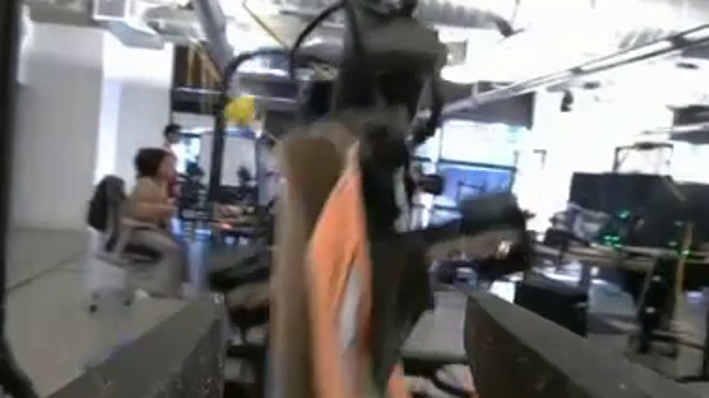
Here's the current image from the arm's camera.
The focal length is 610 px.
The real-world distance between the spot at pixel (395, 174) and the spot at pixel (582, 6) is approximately 4.69 m.
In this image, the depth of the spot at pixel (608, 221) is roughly 4.72 m.
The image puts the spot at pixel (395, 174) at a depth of 0.34 m.
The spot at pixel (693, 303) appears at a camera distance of 4.53 m.
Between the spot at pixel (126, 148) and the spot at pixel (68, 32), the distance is 1.13 m.
